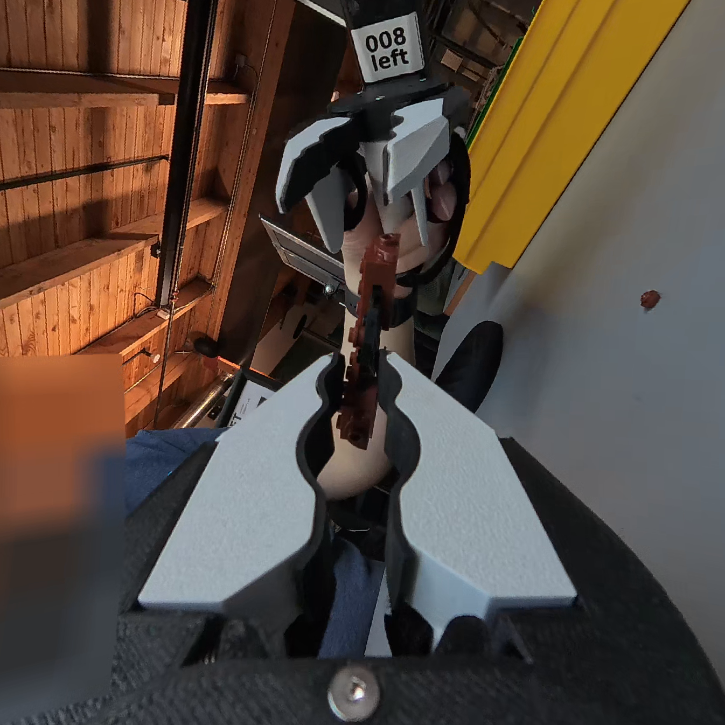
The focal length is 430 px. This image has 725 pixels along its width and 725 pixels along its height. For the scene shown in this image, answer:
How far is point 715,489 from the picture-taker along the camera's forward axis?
0.12 meters

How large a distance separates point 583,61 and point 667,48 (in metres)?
0.06

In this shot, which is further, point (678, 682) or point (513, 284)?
point (513, 284)

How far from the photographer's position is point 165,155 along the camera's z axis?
4.43 m

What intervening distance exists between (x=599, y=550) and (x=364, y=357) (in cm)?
8.3

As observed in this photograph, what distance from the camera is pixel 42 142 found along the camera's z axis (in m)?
3.08

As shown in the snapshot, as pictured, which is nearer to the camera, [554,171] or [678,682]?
[678,682]

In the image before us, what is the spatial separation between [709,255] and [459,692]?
0.641 feet

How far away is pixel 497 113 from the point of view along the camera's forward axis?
413 millimetres

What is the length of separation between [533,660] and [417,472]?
3.7 centimetres

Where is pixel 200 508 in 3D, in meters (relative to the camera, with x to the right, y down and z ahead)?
(-0.030, 0.027, 0.077)

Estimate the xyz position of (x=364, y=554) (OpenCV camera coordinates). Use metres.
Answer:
(0.002, 0.202, 0.437)

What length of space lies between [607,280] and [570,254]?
9.1 centimetres

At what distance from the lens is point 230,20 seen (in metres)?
4.45

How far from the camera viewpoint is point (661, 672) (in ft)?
0.17

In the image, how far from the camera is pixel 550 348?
0.921 ft

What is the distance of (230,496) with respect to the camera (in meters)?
0.08

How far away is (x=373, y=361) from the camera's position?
13.6 centimetres

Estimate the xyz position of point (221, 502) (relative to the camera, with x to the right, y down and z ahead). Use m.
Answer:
(-0.026, 0.026, 0.078)

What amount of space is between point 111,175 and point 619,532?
4640mm
